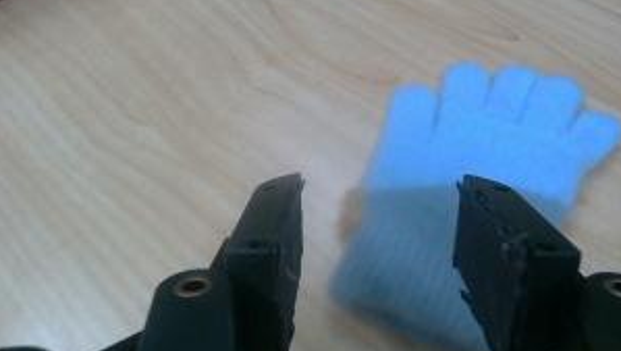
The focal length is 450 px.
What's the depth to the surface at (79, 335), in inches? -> 6.1 in
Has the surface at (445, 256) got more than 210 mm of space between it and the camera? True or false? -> False
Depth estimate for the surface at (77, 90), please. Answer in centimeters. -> 22.4 cm
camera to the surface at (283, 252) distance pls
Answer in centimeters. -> 8.1 cm
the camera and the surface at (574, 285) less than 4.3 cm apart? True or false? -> False
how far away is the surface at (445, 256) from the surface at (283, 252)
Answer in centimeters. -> 7.6 cm
